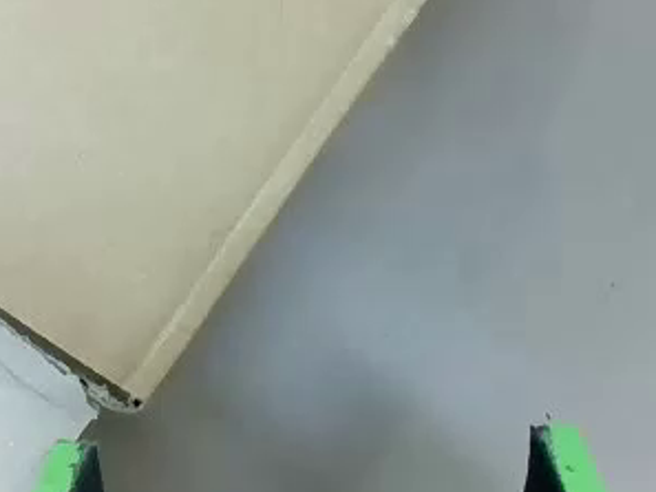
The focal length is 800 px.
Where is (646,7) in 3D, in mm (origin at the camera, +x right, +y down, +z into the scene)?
(131, -96, 300)

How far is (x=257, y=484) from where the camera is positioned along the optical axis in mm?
249

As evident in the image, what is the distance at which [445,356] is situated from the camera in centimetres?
26.6

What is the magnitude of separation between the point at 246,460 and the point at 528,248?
12.1cm

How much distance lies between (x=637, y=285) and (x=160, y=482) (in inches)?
7.19

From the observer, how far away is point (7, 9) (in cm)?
13.2

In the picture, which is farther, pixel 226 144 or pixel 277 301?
pixel 277 301

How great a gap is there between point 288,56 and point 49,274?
2.45 inches

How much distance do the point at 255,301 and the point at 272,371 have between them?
23mm

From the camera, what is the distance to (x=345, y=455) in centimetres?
25.5

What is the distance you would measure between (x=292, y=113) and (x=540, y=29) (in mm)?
169

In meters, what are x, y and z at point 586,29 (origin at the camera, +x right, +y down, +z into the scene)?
(0.101, -0.083, 0.293)

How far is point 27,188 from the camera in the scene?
13.5 centimetres

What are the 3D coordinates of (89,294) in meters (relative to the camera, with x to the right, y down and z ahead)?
(-0.043, 0.009, 0.140)

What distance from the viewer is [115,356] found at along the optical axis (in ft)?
0.47

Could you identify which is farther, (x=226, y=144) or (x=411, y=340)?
(x=411, y=340)

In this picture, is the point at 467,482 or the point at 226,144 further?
the point at 467,482

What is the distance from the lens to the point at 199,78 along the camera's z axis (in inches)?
5.79

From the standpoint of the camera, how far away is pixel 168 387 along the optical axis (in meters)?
0.25

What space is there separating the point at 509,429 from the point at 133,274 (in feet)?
0.55

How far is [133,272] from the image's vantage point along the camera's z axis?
14.4 centimetres
